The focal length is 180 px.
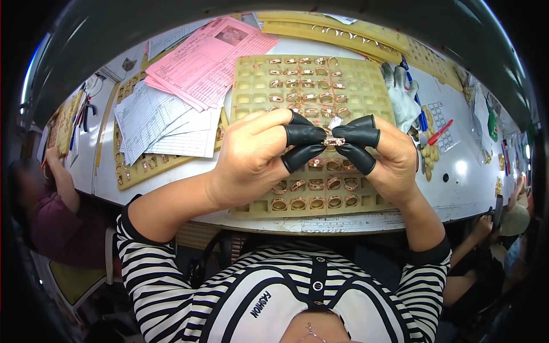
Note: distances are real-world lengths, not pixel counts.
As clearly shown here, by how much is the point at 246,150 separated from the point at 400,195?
0.533 feet

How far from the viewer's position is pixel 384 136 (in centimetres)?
13.2

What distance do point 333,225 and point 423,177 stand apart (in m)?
0.200

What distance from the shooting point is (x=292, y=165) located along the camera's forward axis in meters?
0.156

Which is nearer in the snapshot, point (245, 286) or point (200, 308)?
point (200, 308)

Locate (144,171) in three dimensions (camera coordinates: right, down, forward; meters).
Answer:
(-0.229, -0.002, 0.239)

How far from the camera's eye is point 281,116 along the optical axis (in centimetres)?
13.9

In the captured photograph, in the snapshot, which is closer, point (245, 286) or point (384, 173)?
point (384, 173)

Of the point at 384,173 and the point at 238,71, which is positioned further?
the point at 238,71

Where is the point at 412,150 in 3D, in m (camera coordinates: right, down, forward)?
(0.126, -0.021, 0.127)

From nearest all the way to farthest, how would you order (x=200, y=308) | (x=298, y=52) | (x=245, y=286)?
(x=200, y=308), (x=245, y=286), (x=298, y=52)

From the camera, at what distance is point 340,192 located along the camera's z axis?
0.742 feet

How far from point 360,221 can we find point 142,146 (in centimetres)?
36.6

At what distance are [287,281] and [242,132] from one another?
19.3cm

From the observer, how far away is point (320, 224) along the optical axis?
24.0cm

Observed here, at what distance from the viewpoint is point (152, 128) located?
0.740ft

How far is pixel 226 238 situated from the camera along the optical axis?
0.603 m

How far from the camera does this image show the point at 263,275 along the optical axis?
0.202 m

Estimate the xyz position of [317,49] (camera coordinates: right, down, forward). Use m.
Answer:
(0.077, -0.236, 0.270)

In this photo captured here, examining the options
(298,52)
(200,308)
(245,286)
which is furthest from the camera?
(298,52)

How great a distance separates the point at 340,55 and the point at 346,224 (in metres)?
0.306

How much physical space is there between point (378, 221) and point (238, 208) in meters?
0.213

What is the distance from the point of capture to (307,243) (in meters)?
0.410
